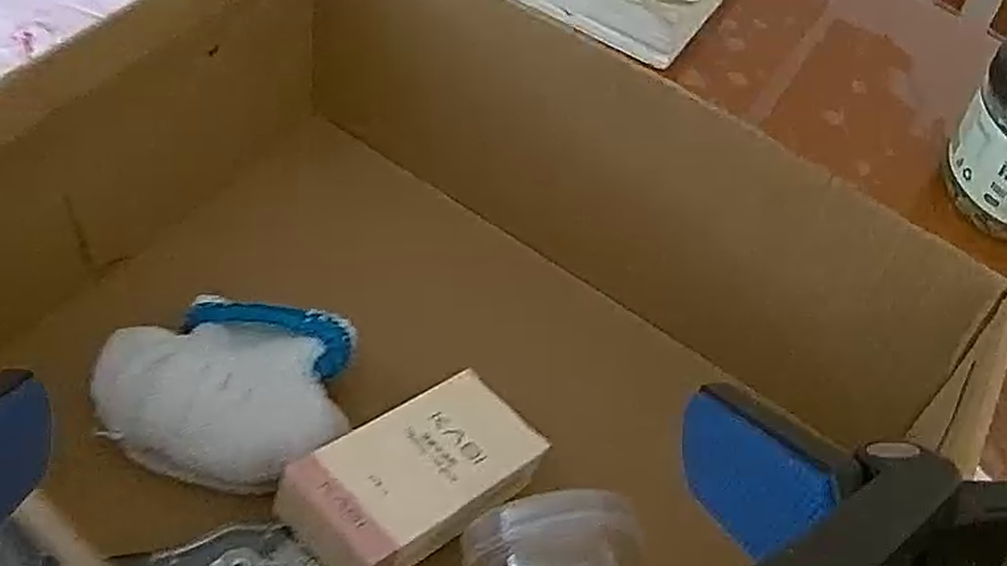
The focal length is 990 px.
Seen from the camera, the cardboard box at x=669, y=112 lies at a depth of 0.305 m.
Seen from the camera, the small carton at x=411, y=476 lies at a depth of 0.282 m.
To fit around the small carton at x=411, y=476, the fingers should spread 0.044 m.
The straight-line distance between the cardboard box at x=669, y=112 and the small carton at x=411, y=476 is 0.139 m.
